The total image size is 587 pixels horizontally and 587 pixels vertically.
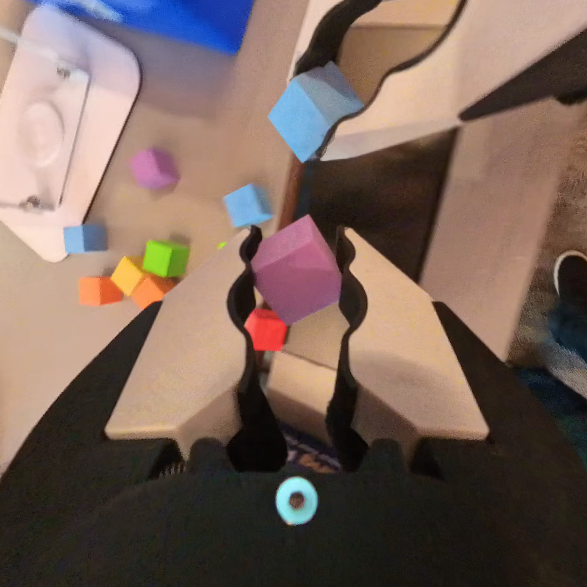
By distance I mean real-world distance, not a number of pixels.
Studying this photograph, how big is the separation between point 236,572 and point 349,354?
0.143 ft

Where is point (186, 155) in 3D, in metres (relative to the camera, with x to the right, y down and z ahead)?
(-0.094, -0.123, 0.290)

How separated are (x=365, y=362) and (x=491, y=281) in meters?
0.189

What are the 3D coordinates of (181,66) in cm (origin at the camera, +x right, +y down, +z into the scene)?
(-9.8, -20.0, 28.1)

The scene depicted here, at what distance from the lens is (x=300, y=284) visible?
4.53 inches

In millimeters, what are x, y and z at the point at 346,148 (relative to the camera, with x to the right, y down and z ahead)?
(21, -58, 128)

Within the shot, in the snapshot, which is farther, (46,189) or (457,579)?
(46,189)

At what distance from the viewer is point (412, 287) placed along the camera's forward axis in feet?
0.321

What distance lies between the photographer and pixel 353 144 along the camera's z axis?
0.123 metres

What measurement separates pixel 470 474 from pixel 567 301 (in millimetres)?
1305

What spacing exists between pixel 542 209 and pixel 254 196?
192mm

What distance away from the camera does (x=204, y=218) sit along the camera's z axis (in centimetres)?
29.2

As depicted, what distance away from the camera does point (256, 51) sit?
0.256m

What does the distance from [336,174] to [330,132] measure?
0.128 metres

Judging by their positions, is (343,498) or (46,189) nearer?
(343,498)

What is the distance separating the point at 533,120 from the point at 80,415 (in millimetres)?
269

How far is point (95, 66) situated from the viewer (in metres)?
0.307

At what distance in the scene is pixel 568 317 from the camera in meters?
1.012

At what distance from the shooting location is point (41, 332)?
380mm

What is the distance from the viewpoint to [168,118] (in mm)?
291
